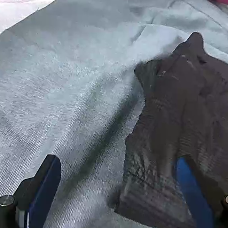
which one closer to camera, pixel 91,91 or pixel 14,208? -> pixel 14,208
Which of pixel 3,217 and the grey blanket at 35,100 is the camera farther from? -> the grey blanket at 35,100
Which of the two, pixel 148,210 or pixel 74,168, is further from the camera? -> pixel 74,168
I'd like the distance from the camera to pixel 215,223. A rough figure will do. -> 0.07 m
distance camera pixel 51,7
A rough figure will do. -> 0.33 m
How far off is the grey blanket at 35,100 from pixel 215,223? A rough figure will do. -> 0.20 m
